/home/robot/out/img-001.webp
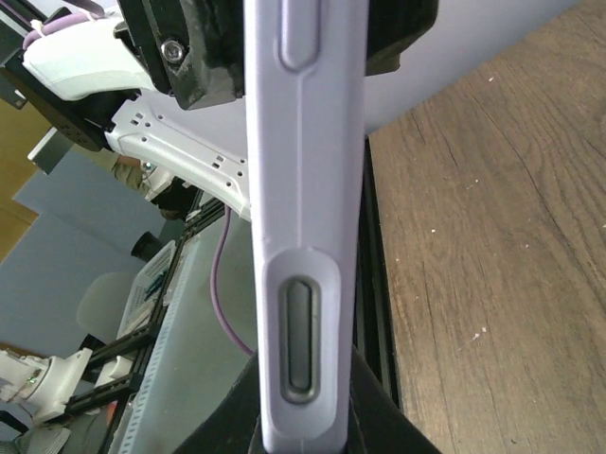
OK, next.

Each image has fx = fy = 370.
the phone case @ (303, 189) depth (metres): 0.040
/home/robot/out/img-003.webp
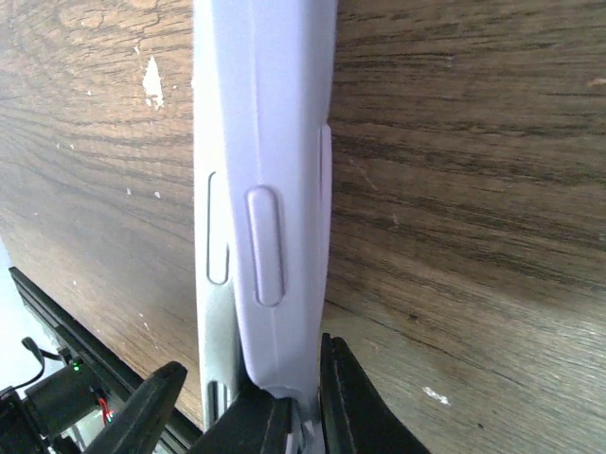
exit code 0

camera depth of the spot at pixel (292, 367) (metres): 0.060
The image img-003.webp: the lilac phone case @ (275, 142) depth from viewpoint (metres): 0.046
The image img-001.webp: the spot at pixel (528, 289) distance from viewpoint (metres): 0.331
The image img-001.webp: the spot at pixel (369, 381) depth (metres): 0.069
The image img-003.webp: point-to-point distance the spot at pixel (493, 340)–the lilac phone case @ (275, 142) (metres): 0.091
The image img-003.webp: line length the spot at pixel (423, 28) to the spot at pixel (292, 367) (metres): 0.080
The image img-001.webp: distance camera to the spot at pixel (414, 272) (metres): 0.429
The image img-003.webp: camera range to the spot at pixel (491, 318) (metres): 0.101
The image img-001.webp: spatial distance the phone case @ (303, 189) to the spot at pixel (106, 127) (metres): 0.446
